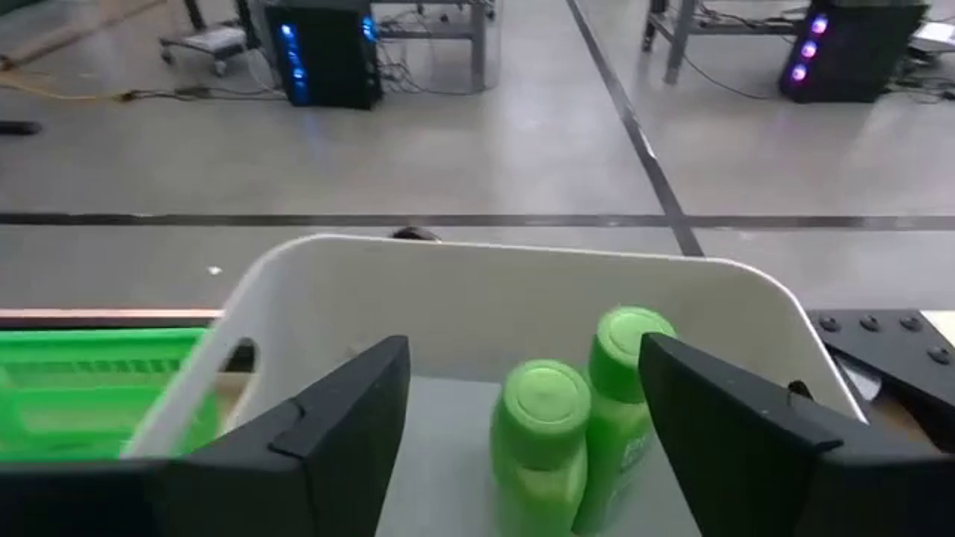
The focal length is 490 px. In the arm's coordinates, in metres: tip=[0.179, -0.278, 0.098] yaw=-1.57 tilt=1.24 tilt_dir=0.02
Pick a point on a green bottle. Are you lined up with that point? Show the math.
Green bottle: at (542, 410)
Where the gripper would land, going straight down: (533, 393)
Offset right in the image ≈ 0.001 m
Offset up in the image ≈ -0.004 m
Image right, in the arm's axes = (cos(yaw), sin(yaw)) = (cos(-1.57), sin(-1.57)) = (0.001, -1.000)
Image up, in the arm's axes = (-sin(yaw), cos(yaw)) = (1.000, 0.001)
Move = offset right * image right + offset up * image up = 0.001 * (0.001, -1.000) + (-0.004) * (1.000, 0.001) = (-0.004, -0.001) m
Target = tip + move = (0.179, -0.278) + (-0.004, -0.001) = (0.175, -0.279) m
Length of the move = sqrt((-0.004)^2 + (-0.001)^2) = 0.004 m
Lined up (within 0.02 m)? 0.004 < 0.02, so yes
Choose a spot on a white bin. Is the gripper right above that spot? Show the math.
White bin: at (493, 306)
Where the gripper would land, going straight down: (533, 393)
Offset right in the image ≈ -0.012 m
Offset up in the image ≈ 0.077 m
Image right, in the arm's axes = (cos(yaw), sin(yaw)) = (cos(-1.57), sin(-1.57)) = (0.001, -1.000)
Image up, in the arm's axes = (-sin(yaw), cos(yaw)) = (1.000, 0.001)
Move = offset right * image right + offset up * image up = -0.012 * (0.001, -1.000) + 0.077 * (1.000, 0.001) = (0.077, 0.012) m
Target = tip + move = (0.179, -0.278) + (0.077, 0.012) = (0.256, -0.266) m
Length of the move = sqrt(0.077^2 + 0.012^2) = 0.078 m
Lined up (within 0.02 m)? 0.078 >= 0.02, so no
